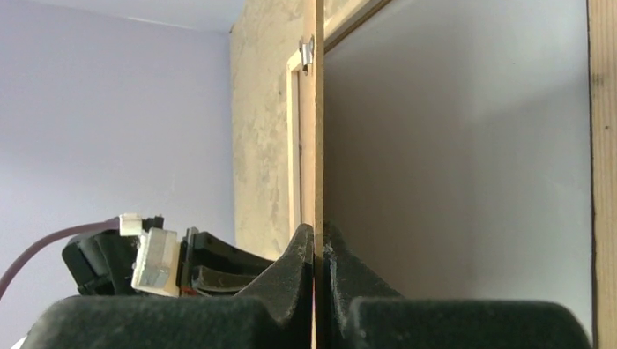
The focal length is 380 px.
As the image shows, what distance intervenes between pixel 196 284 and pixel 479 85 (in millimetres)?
297

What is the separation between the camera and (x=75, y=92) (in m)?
0.770

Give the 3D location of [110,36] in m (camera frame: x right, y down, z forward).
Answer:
(-0.407, -0.284, 0.810)

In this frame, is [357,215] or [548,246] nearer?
[548,246]

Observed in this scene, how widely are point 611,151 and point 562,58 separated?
45 mm

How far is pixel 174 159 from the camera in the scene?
0.818 m

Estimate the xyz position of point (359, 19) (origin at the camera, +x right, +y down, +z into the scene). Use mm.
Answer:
(42, -128, 319)

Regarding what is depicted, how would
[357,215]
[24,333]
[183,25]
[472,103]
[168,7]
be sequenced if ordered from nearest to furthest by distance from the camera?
[472,103]
[357,215]
[24,333]
[168,7]
[183,25]

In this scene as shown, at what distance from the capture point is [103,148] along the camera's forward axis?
2.535 ft

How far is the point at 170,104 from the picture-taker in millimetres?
831

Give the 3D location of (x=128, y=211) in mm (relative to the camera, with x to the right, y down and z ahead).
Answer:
(-359, 75, 772)

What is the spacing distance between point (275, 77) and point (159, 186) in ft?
1.329

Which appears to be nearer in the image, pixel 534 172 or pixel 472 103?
pixel 534 172

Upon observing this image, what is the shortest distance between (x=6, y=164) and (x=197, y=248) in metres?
0.557

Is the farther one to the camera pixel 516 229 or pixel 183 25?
pixel 183 25

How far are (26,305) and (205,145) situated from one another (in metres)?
0.439

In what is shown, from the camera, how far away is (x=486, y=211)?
0.194 m

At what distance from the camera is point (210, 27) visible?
86.5 cm

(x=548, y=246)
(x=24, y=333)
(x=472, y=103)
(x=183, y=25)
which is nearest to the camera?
(x=548, y=246)

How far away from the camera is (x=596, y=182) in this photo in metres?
0.144

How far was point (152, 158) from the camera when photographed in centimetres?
80.3

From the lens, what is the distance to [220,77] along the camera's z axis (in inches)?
34.65
